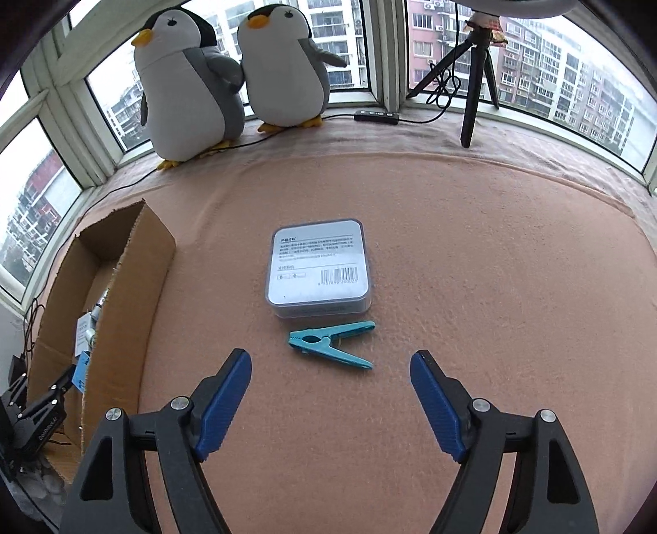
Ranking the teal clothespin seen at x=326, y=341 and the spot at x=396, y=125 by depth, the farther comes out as the spot at x=396, y=125.
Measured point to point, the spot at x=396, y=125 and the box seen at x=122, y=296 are 39.4cm apart.
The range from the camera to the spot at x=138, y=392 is 15.5cm.
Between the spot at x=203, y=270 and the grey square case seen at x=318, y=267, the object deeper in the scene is the spot at x=203, y=270.
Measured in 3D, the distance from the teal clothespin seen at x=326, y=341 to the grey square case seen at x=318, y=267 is 4.9cm.
